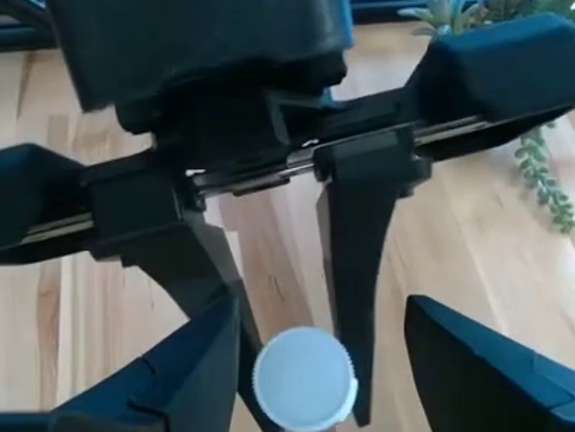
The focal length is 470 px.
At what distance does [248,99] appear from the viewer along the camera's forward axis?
0.117 meters

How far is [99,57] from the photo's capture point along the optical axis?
94mm

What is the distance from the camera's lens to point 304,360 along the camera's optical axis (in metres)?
0.122

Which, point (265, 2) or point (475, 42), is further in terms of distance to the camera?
point (475, 42)

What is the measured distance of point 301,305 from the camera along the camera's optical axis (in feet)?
1.123

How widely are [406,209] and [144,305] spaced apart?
219 millimetres

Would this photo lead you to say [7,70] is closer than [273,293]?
No

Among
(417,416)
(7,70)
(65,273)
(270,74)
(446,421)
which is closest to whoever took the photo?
(446,421)

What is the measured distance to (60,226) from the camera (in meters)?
0.129

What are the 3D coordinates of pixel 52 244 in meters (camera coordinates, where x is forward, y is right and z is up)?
(0.133, -0.067, -0.008)

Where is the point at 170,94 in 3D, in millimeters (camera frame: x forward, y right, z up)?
(116, -29, 30)

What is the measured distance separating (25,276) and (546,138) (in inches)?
17.97

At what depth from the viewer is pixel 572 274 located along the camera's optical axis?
368mm

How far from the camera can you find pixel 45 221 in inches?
5.01

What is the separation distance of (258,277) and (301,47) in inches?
10.58

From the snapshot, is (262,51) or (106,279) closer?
(262,51)

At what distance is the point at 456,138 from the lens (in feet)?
0.480

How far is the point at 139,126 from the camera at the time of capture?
0.401 ft

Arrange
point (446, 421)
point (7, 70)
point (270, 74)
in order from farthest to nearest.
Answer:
point (7, 70) → point (270, 74) → point (446, 421)

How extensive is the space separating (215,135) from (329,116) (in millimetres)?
37

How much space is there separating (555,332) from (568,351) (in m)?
0.015

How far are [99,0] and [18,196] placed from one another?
51mm

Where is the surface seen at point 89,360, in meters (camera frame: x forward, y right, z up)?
(0.313, -0.134, -0.098)
